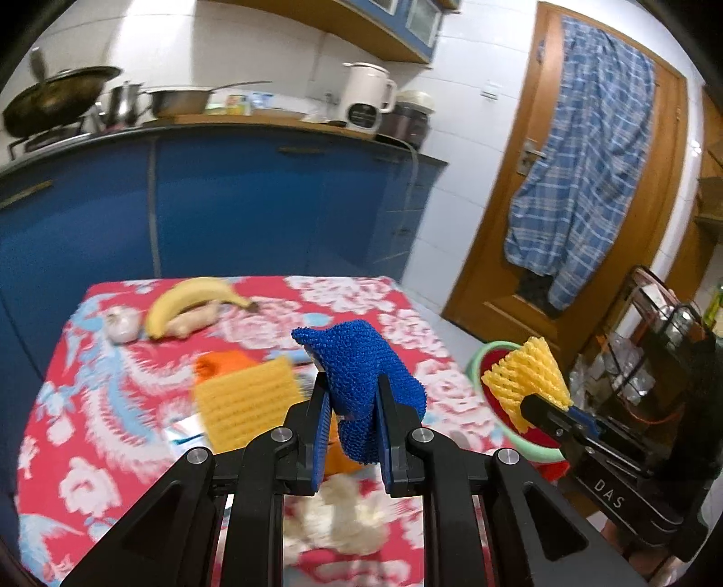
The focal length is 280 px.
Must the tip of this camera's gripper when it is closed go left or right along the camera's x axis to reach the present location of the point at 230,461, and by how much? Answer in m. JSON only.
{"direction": "left", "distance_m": 0.036}

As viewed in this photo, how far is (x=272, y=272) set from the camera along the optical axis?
778 millimetres

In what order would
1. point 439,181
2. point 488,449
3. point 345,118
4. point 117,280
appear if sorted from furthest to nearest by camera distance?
point 439,181, point 345,118, point 117,280, point 488,449

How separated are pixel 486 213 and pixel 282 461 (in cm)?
134.3

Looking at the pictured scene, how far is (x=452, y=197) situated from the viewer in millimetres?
1255

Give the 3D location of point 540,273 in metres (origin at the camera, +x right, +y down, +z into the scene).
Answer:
(0.808, -0.155, 1.016)

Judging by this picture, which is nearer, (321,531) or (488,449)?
(321,531)

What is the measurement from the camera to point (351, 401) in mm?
96

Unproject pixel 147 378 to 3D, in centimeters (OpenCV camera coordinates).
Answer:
(-22.7, 7.6, 23.7)

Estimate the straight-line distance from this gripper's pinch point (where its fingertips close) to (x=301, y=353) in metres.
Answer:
0.19

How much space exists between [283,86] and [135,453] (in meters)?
1.29

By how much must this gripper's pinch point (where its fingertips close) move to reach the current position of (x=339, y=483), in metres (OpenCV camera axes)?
(-0.011, 0.092, 0.044)

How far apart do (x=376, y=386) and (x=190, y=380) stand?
0.24 m

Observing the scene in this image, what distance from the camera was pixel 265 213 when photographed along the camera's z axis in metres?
0.64

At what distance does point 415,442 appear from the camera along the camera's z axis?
7.1 cm

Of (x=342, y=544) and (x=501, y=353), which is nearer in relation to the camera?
(x=342, y=544)

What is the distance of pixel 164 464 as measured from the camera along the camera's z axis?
17.3 cm

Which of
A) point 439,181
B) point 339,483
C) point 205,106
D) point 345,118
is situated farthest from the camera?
point 439,181

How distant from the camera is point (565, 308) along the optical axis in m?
1.01

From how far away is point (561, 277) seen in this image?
0.96m

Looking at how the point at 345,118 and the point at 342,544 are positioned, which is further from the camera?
the point at 345,118

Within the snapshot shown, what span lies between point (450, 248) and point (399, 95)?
82.4 centimetres

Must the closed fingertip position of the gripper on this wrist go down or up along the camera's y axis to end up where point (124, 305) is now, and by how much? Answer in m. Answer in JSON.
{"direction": "up", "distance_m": 0.041}

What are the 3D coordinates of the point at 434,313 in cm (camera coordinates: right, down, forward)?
(44.6, 2.4, 153.7)

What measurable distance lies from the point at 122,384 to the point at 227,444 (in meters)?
0.17

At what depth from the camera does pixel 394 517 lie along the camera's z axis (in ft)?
0.62

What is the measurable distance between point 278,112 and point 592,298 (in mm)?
1458
